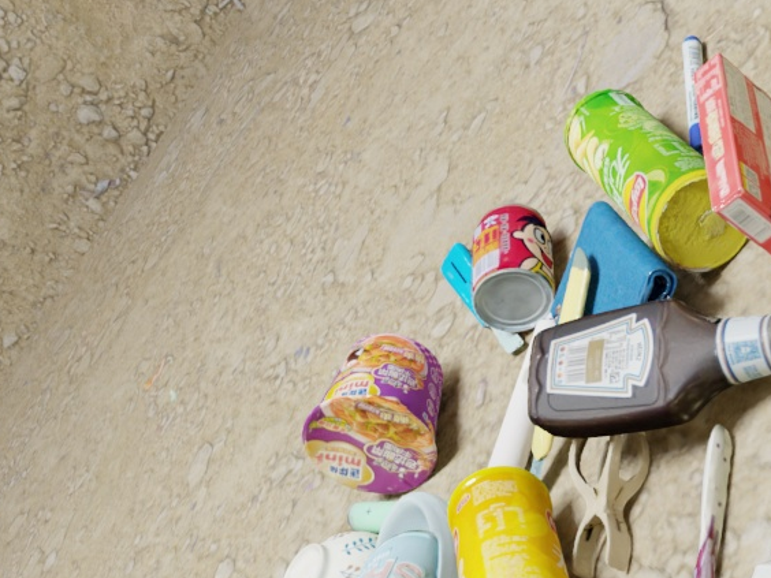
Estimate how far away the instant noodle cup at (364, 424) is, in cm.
103.5
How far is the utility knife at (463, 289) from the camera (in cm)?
108.7
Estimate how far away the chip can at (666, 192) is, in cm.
92.3
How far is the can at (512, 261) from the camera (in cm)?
101.9
